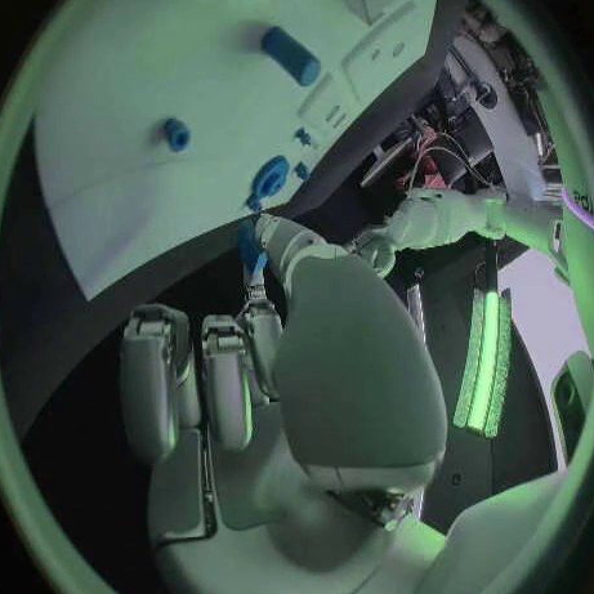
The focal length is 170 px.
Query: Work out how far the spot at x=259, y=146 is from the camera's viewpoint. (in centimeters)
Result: about 16.0 cm
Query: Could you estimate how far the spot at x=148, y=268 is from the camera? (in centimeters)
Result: about 16.7 cm
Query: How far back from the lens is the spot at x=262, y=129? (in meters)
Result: about 0.138 m
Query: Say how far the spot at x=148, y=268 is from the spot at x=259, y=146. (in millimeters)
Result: about 175 mm
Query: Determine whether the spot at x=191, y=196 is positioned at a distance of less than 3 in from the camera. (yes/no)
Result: no
